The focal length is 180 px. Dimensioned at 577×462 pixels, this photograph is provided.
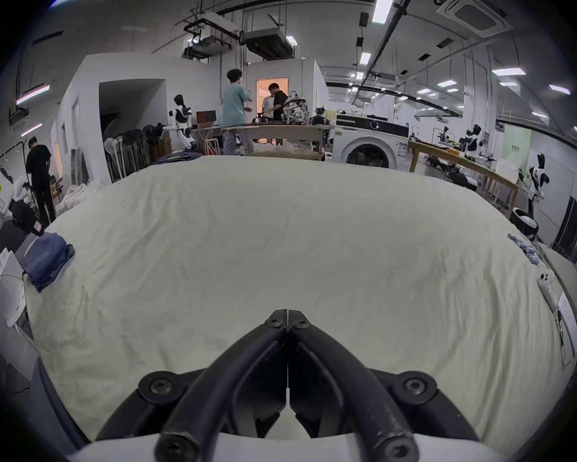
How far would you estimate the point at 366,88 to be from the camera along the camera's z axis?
5.68 metres

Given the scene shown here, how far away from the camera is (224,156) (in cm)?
96.7

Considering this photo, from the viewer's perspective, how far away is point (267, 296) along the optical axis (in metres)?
0.22

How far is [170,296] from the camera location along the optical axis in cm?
20.7

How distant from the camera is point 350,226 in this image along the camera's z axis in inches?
14.13

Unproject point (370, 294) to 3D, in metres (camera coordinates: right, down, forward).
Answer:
(0.111, 0.085, 0.224)

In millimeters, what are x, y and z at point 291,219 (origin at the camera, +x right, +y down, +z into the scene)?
(7, -23, 374)

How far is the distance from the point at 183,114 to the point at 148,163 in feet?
6.40

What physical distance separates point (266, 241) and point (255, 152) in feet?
5.87

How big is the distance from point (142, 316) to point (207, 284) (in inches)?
4.20

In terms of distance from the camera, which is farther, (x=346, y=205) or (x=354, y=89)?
(x=354, y=89)

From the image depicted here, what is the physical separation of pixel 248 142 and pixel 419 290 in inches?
73.76

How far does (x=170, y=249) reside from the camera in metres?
0.28

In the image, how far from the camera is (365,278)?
24.6 cm

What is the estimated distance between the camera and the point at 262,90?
502.3 cm

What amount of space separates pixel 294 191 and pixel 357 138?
1.03m

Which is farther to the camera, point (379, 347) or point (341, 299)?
point (341, 299)

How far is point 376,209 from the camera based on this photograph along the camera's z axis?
0.42 meters

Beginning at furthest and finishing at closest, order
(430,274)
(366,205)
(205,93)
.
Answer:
(205,93) > (366,205) > (430,274)

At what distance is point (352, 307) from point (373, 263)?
9.5 cm

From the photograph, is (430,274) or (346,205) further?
(346,205)

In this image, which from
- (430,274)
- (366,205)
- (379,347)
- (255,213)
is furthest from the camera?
(366,205)

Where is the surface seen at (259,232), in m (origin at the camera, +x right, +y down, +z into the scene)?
(-0.055, 0.003, 0.336)
